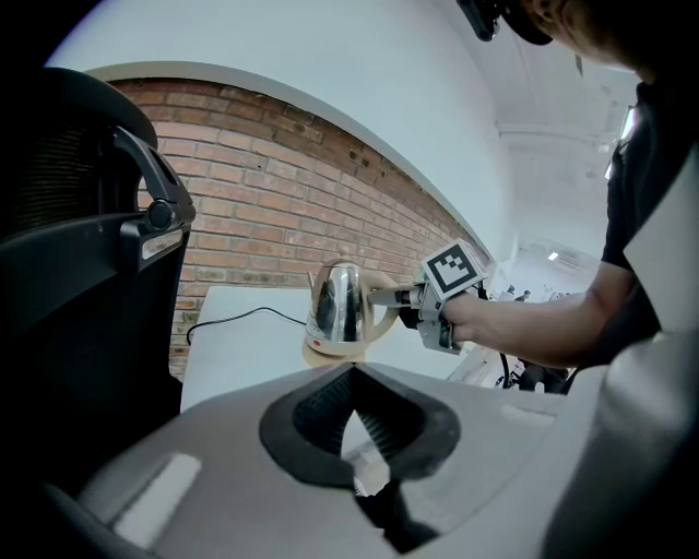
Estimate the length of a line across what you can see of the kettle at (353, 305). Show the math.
True size ≈ 18.7 cm
Edge pixels: (351, 355), (355, 263)
Size in the image = √((355 − 351)² + (355 − 263)²) = 92 px
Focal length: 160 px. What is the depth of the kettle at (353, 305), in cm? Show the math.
Depth = focal length × true size ÷ size in the image = 160 × 18.7 ÷ 92 = 32.5 cm
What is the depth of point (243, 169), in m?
0.438
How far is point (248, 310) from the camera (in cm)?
44.8
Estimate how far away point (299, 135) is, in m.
0.490
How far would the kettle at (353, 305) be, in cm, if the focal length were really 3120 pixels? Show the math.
Depth = focal length × true size ÷ size in the image = 3120 × 18.7 ÷ 92 = 634.2 cm
